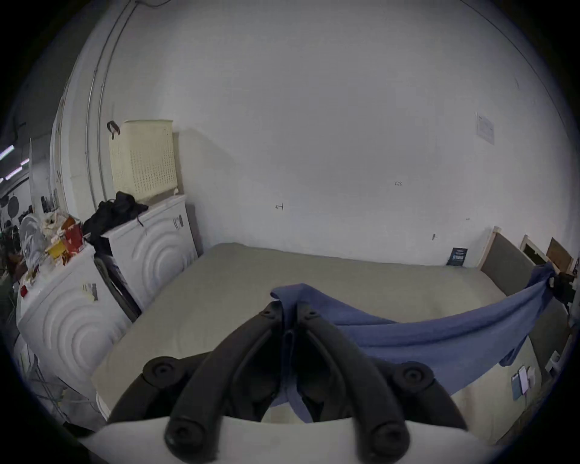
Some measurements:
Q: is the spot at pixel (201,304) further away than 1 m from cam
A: no
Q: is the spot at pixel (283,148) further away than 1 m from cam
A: no
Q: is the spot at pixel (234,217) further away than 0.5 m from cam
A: yes
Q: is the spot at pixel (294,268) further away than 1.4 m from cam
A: no
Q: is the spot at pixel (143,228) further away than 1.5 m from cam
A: no
